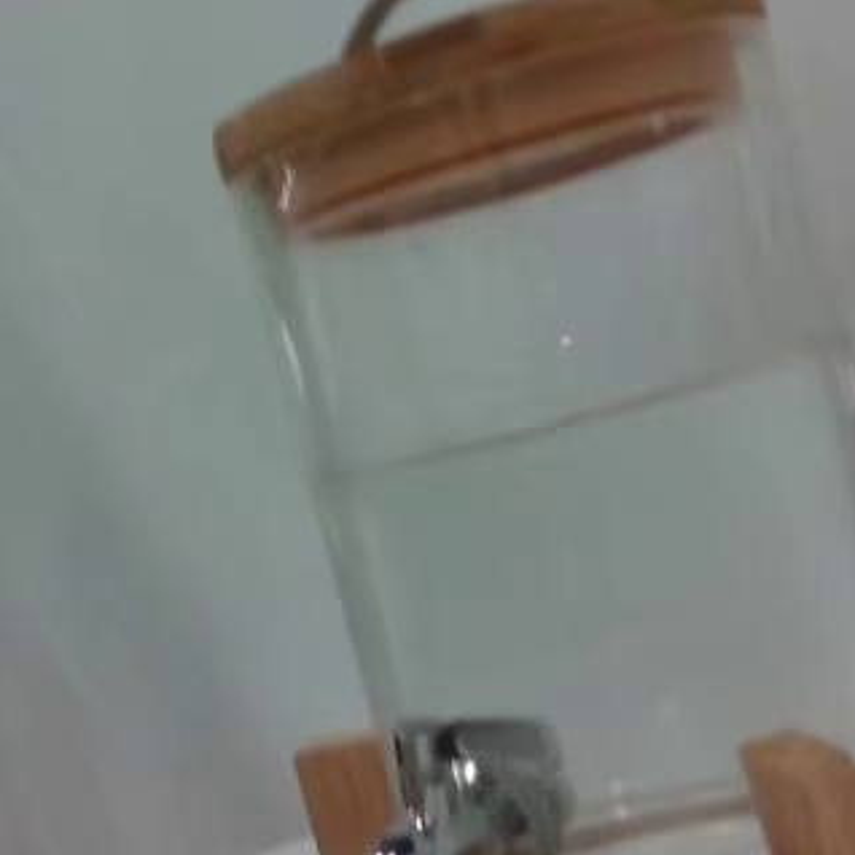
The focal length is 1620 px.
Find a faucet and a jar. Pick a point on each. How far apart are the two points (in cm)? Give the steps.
Faucet: at (485, 789), depth: about 40.3 cm
Jar: at (608, 520), depth: about 39.8 cm
Gap in the image plane: about 7.3 cm
Depth gap = 40.3 - 39.8 = 0.5 cm
Straight-line distance = sqrt(gap in the image plane^2 + depth gap^2) = sqrt(7.3^2 + 0.5^2) = 7.3 cm
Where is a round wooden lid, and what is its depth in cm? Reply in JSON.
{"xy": [520, 95], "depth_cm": 39.2}
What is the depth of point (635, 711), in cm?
39.9
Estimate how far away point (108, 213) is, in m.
0.91
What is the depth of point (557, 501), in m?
0.40
